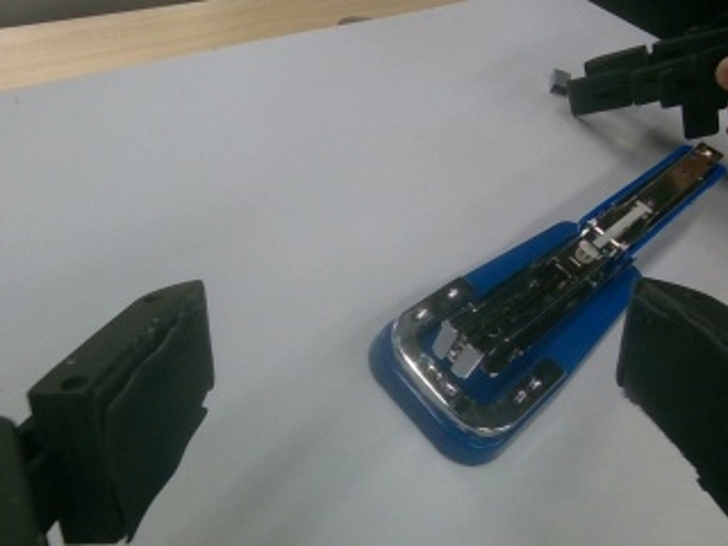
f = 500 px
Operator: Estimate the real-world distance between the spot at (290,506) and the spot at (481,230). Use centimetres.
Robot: I get 15.2 cm.
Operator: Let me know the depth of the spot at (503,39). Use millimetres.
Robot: I'd estimate 394 mm.
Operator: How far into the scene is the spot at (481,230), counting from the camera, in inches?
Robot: Its depth is about 9.4 in.
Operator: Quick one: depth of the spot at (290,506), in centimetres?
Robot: Depth: 14.4 cm.
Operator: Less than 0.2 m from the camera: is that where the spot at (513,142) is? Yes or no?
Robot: No.
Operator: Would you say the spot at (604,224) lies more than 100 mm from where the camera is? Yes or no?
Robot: Yes.
